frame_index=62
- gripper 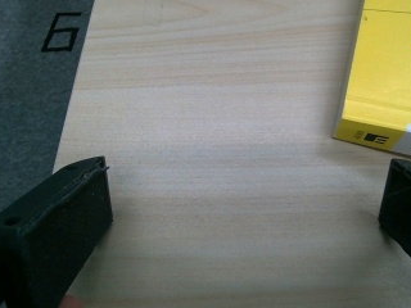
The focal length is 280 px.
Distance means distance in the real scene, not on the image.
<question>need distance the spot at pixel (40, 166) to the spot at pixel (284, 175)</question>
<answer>~0.967 m.</answer>
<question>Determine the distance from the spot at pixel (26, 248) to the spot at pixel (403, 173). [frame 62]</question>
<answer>~0.091 m.</answer>
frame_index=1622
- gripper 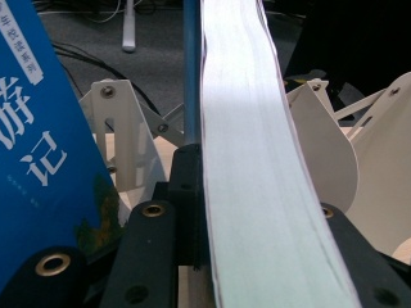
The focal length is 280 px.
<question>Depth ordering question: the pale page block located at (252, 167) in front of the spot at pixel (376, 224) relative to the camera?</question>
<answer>Yes.</answer>
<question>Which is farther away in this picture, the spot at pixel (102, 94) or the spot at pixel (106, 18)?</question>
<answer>The spot at pixel (106, 18).</answer>
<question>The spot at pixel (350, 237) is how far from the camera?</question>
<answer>~0.070 m.</answer>
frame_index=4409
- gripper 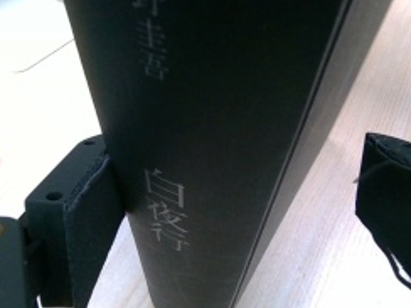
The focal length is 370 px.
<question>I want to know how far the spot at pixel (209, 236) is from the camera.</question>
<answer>~0.081 m.</answer>
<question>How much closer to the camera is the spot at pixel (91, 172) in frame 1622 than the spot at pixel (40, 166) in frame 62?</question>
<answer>0.713 m.</answer>
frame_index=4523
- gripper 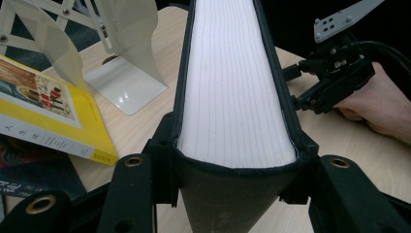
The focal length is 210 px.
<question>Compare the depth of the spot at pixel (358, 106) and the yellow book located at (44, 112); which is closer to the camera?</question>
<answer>The yellow book located at (44, 112).</answer>
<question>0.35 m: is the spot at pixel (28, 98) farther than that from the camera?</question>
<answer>No.</answer>
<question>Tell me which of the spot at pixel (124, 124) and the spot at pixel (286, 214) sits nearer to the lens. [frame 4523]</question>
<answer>The spot at pixel (286, 214).</answer>
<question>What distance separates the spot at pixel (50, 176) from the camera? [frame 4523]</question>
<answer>~0.210 m.</answer>
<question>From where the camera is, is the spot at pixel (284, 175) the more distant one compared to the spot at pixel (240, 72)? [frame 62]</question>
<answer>No.</answer>
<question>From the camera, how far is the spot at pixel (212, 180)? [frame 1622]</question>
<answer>~0.068 m.</answer>
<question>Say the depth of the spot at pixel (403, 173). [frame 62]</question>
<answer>~0.072 m.</answer>
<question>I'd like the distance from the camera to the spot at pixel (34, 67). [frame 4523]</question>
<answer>~1.312 m.</answer>
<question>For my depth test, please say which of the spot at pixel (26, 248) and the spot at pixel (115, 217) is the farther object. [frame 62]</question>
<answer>The spot at pixel (115, 217).</answer>
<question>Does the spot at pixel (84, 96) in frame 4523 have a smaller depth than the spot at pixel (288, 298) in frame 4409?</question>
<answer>No.</answer>
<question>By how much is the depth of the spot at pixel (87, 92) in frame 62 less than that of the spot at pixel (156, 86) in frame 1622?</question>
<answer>1.277 m.</answer>
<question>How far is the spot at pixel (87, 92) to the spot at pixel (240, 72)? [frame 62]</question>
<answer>~0.072 m.</answer>
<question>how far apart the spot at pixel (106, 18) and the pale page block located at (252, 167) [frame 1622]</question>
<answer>~1.923 m.</answer>
